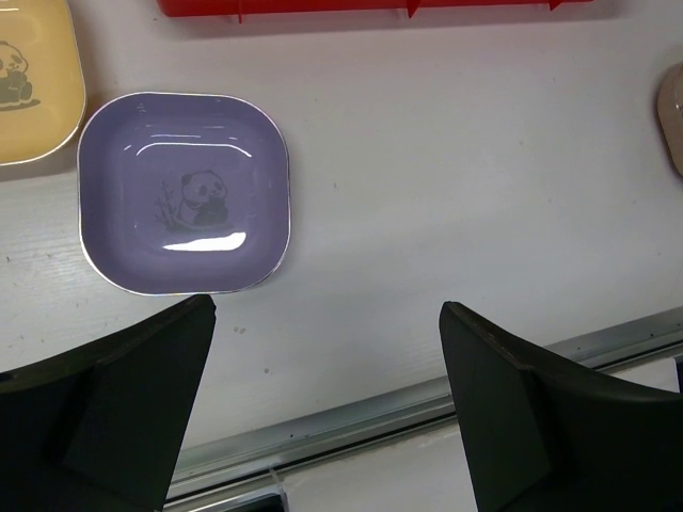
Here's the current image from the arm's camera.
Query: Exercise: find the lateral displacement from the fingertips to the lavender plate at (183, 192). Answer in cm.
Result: left 12.0
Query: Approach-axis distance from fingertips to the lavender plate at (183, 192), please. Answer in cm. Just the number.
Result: 16.6
